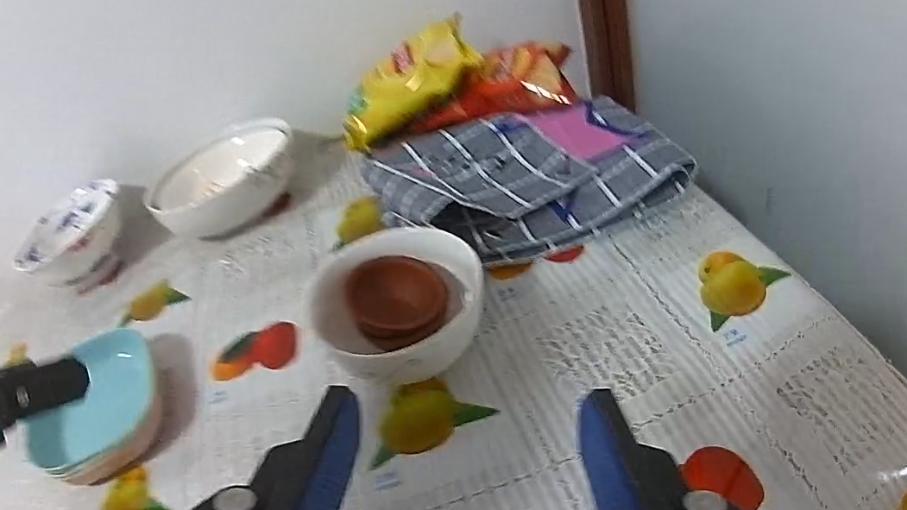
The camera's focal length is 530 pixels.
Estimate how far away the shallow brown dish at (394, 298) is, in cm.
36.4
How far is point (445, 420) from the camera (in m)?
0.33
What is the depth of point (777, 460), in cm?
25.7
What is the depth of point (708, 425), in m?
0.29
